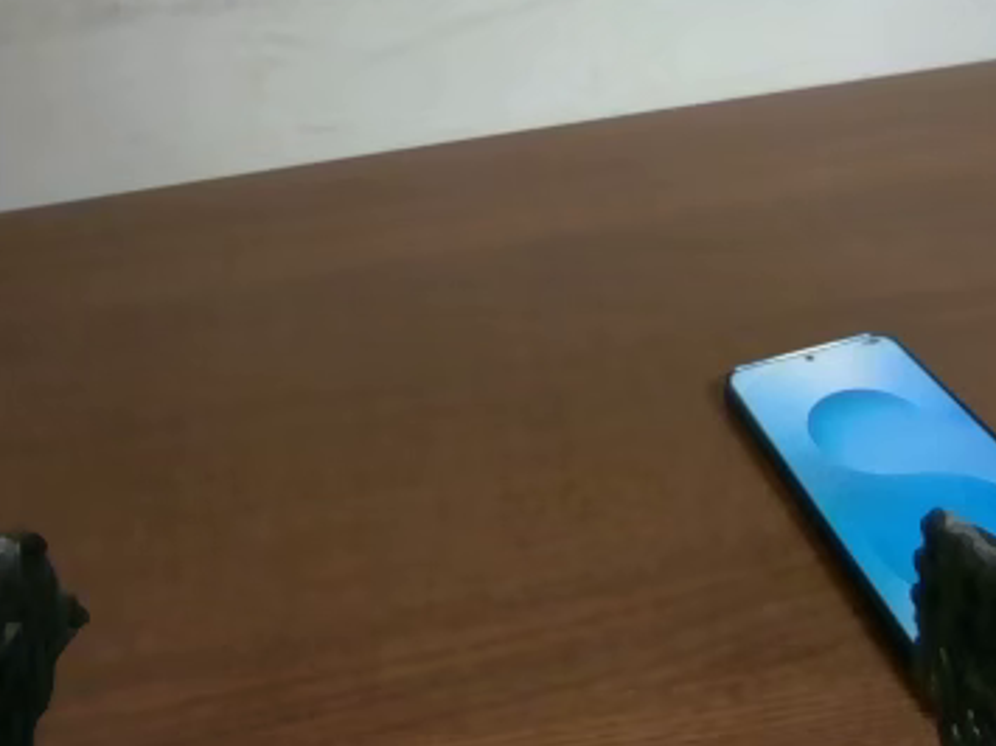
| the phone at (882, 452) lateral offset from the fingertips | 140 mm right |
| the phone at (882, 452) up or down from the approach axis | down |
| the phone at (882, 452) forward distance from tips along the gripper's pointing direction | 192 mm |
